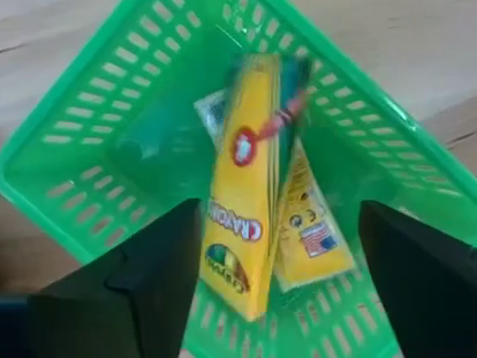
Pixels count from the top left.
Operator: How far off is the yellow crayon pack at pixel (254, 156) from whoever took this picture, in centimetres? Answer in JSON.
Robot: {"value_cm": 13.2}
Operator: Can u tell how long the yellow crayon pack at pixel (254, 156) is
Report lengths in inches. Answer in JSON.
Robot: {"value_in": 3.6}
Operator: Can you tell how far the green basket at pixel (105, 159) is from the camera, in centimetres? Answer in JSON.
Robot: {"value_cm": 18.0}
